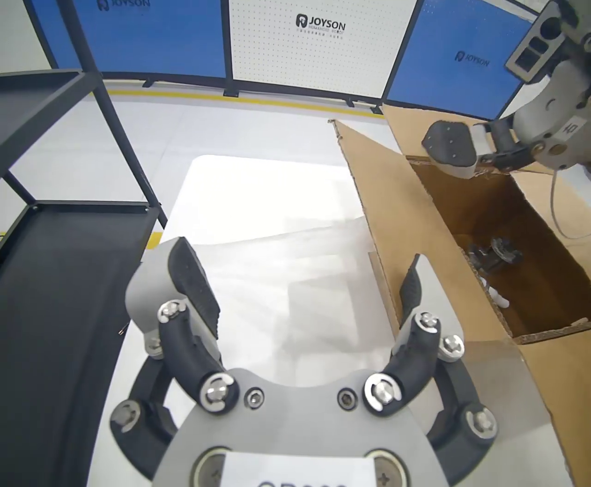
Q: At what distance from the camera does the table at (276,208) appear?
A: Approx. 16.6 in.
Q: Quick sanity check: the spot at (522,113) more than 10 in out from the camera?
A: No.
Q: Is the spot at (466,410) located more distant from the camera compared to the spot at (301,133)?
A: No.
